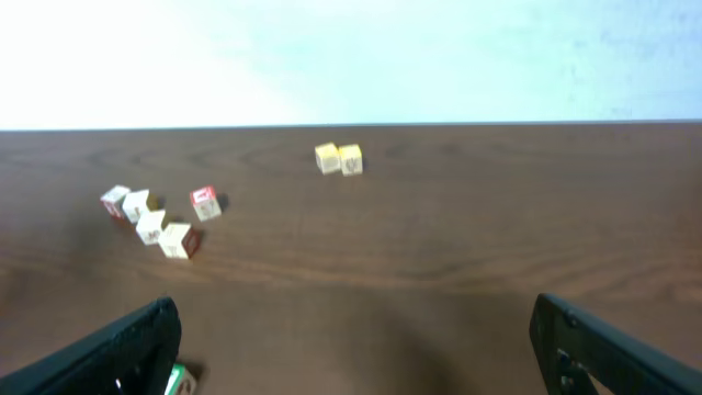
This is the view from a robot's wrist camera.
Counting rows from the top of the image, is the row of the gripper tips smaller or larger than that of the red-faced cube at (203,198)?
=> The row number is larger for the gripper tips.
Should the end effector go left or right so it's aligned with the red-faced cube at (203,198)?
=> Should be left.
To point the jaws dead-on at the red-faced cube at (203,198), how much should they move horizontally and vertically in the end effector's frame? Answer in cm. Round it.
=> Shift 19 centimeters left and 12 centimeters down.
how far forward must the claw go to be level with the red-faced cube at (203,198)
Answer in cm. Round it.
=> Still 34 centimeters.
